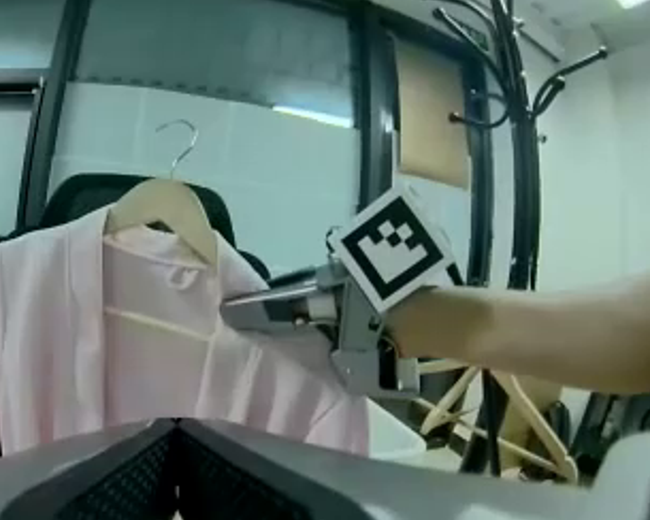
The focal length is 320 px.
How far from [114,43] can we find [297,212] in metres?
1.260

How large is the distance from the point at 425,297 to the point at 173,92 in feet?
5.028

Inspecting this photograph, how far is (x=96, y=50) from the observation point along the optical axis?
113.8cm

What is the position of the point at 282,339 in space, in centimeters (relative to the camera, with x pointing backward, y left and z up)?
(-28.7, 3.5, -7.2)

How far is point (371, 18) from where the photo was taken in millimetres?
1753

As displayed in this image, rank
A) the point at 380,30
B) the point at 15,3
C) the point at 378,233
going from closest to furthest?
the point at 378,233
the point at 15,3
the point at 380,30

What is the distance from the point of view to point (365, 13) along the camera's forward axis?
5.689 feet

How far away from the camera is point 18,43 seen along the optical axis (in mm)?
922

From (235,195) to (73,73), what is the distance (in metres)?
1.019

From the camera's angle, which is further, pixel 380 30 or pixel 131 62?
pixel 380 30

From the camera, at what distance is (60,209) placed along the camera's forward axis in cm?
39.0

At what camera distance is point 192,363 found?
25.8cm

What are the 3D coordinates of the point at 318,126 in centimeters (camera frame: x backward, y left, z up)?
(-165.6, 0.3, 68.0)

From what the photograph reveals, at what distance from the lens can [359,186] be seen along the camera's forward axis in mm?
1761

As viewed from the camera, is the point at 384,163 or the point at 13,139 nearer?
the point at 13,139

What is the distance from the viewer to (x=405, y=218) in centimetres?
22.8

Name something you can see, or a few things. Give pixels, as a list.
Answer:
- coat rack (512, 114)

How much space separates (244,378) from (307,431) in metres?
0.078
